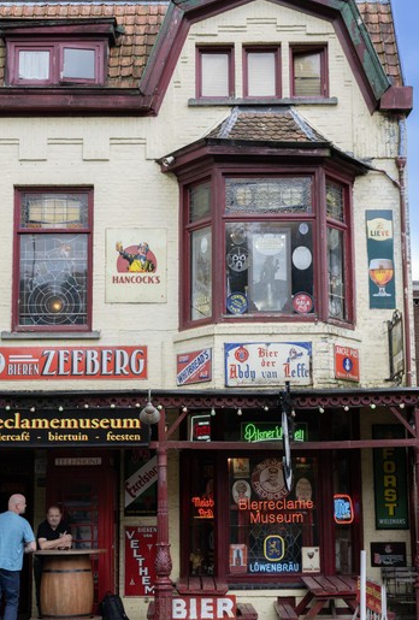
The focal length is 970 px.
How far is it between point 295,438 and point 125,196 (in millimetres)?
4327

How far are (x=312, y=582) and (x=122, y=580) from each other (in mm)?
2825

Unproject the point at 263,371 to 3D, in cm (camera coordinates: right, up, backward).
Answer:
(73, -83, -1318)

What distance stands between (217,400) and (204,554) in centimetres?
288

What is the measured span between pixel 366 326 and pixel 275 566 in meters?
3.66

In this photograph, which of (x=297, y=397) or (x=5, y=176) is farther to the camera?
(x=5, y=176)

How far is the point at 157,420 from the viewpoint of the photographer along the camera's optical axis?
11.8 m

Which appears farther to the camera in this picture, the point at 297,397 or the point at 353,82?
the point at 353,82

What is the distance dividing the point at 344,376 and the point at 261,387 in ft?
4.04

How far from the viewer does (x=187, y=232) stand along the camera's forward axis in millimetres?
14257

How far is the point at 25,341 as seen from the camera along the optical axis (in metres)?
13.9

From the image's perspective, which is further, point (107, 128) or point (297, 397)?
point (107, 128)

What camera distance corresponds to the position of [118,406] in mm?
12110

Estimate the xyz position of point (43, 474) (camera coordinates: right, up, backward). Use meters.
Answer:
(-2.43, -2.43, -14.24)

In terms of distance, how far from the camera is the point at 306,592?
1314cm

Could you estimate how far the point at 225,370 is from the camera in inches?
520

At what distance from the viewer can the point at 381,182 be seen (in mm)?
14574

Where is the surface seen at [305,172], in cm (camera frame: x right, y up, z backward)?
(137, 196, -1389)

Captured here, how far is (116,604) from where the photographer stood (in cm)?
1306

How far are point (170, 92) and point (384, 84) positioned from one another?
3.22 meters

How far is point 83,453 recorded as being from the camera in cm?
1412
